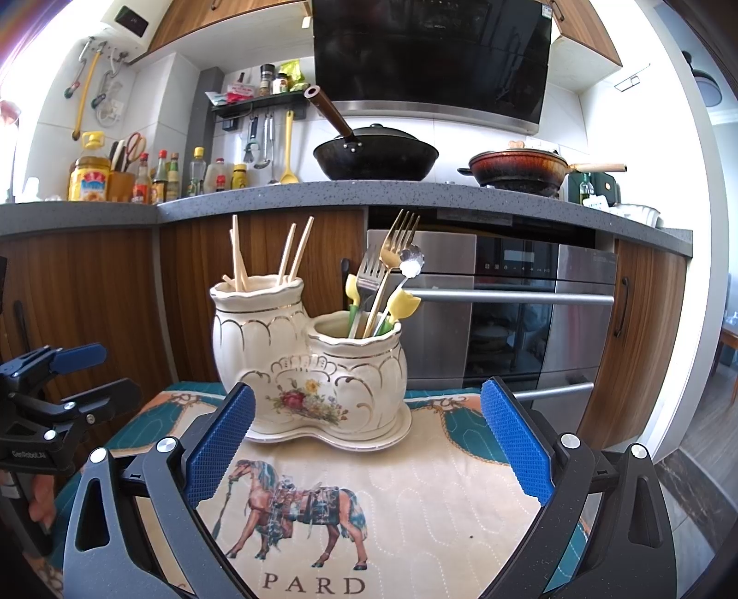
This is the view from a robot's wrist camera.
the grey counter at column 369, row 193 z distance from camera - 44.6cm.
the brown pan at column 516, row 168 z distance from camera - 62.8cm.
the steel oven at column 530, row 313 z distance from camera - 51.3cm.
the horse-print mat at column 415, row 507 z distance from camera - 17.2cm.
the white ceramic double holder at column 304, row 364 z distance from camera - 21.6cm.
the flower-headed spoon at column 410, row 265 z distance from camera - 24.0cm.
